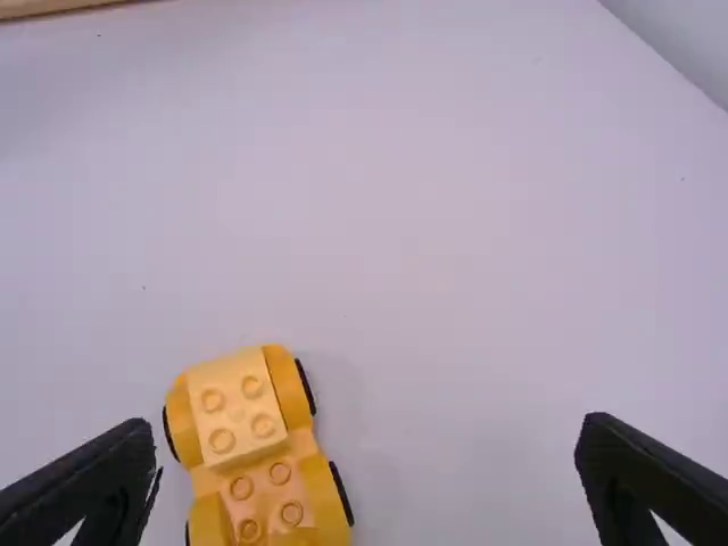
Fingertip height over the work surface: 11.8 cm
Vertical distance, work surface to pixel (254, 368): 3.8 cm
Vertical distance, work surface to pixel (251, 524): 2.2 cm
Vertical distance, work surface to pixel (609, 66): 0.0 cm
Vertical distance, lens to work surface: 21.8 cm
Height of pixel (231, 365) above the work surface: 3.7 cm
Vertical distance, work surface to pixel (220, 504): 2.4 cm
